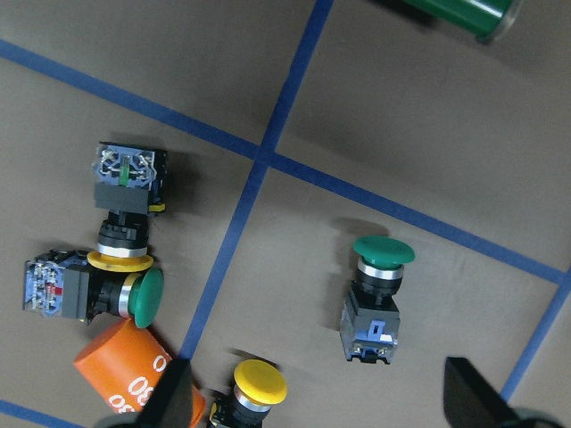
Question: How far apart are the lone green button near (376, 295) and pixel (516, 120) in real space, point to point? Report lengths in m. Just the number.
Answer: 0.150

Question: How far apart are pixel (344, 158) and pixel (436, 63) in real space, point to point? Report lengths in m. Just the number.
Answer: 0.083

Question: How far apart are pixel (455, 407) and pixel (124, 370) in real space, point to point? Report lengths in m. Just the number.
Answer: 0.196

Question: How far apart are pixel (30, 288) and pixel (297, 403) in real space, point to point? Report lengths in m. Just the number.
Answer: 0.199

